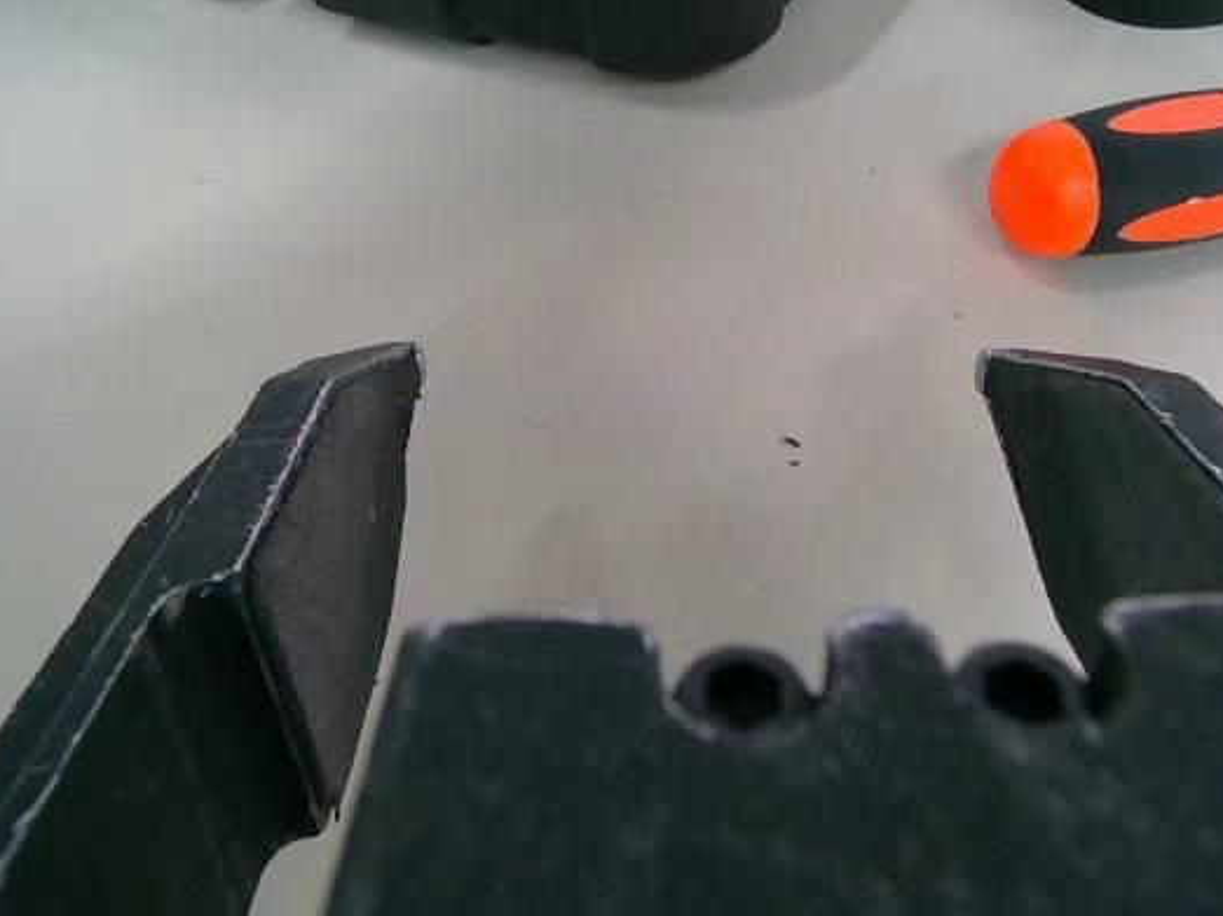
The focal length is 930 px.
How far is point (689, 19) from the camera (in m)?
0.183
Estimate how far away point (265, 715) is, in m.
0.062
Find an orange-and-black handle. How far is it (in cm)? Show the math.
Location: (1160, 172)
Edge pixels: (1188, 94), (1211, 235)
Apparent span = √((1211 − 1188)² + (235 − 94)²) = 143 px
Real span ≈ 2.3 cm
Distance from the camera = focal length × real span ÷ apparent span = 930 × 2.3 ÷ 143 = 15.0 cm
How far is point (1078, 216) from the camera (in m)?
0.148
